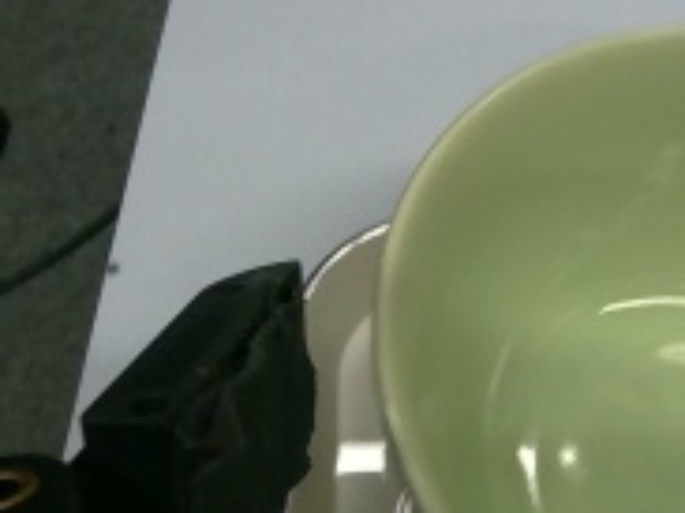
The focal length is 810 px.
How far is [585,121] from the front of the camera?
0.439 feet

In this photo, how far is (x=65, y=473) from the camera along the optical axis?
2.85 inches

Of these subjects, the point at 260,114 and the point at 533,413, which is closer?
the point at 533,413

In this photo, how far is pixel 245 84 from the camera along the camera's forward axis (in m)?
0.221

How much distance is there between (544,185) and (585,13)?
12.1 centimetres

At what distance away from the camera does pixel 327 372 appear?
6.53 inches

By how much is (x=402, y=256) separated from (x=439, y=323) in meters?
0.019

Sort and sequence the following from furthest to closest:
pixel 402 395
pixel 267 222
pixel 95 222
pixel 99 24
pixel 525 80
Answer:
pixel 99 24, pixel 95 222, pixel 267 222, pixel 525 80, pixel 402 395

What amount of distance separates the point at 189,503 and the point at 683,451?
10.9 centimetres

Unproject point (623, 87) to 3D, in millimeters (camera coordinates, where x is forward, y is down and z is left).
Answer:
(133, -29, -48)

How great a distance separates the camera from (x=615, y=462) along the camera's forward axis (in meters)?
0.146

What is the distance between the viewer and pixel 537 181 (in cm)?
13.5

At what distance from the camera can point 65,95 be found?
107.1cm

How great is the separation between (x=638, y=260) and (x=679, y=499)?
0.047 metres

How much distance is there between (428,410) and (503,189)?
3.9 centimetres

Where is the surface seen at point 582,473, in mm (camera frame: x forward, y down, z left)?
(146, 41, -45)

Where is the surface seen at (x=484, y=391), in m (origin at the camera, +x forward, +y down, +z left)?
(0.143, 0.024, -0.026)

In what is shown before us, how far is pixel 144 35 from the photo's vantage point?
1.129 m

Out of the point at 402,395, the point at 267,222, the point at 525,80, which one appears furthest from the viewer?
the point at 267,222

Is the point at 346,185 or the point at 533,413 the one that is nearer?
the point at 533,413

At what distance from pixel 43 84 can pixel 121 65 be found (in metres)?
0.094

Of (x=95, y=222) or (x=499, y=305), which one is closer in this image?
(x=499, y=305)

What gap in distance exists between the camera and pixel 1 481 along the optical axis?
2.87 inches
